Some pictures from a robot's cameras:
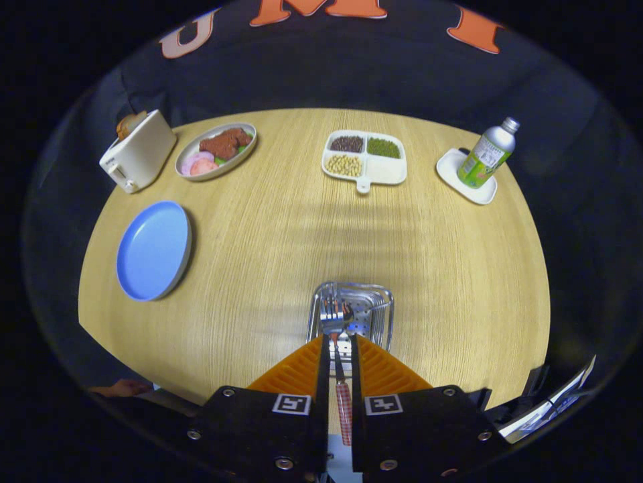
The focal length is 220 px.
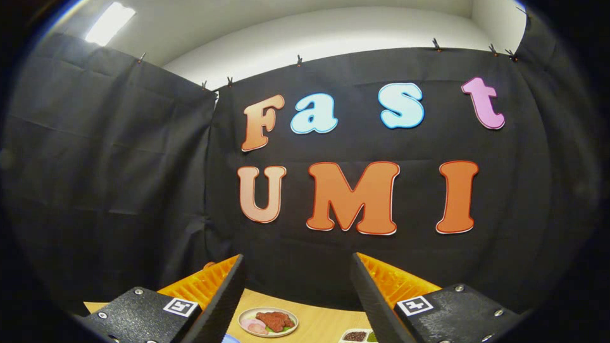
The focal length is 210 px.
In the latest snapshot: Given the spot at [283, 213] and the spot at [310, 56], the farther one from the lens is the spot at [310, 56].
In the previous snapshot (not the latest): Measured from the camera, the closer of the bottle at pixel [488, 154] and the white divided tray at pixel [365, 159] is the bottle.
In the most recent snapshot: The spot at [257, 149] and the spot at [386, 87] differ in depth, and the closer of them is the spot at [386, 87].
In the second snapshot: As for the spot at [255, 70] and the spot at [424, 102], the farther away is the spot at [255, 70].
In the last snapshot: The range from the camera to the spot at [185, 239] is 93.4 centimetres.
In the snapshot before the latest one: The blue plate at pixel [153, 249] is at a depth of 32.6 centimetres.
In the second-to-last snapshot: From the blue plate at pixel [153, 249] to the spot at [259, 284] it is 23.9 centimetres.
